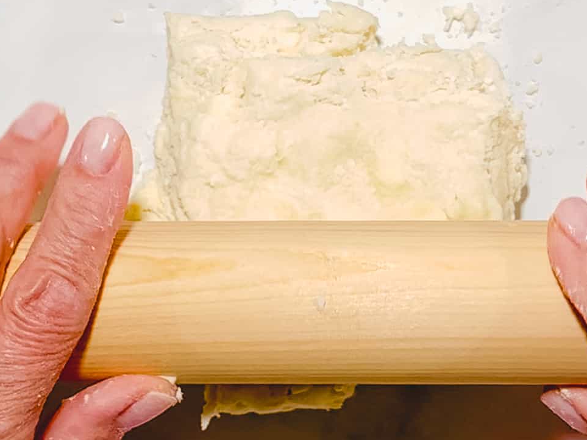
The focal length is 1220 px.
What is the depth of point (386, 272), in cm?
31.7
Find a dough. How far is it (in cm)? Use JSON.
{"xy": [327, 137], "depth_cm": 35.8}
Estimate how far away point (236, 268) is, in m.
0.318
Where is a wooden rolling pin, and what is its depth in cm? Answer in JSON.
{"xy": [331, 305], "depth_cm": 31.7}
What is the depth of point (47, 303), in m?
0.308
